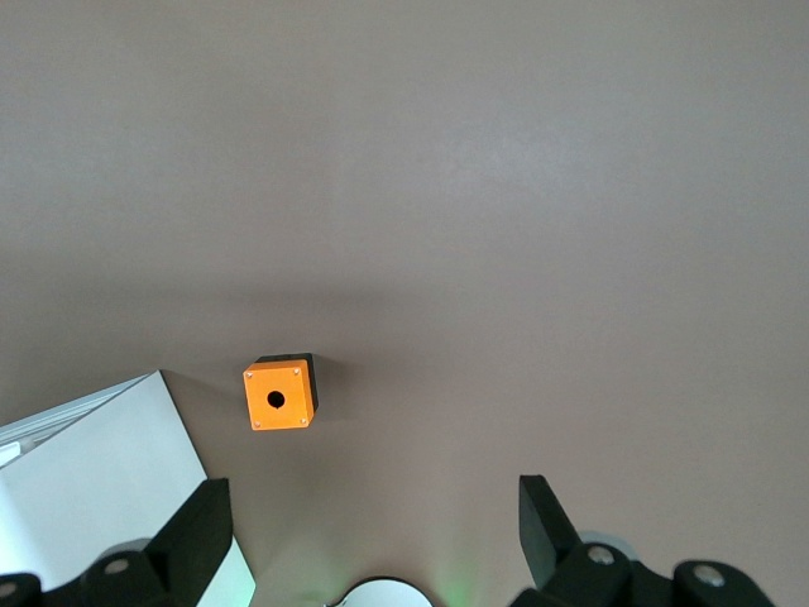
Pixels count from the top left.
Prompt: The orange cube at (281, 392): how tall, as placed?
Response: It's 60 millimeters tall.

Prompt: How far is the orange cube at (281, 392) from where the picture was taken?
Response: 589 millimeters from the camera.

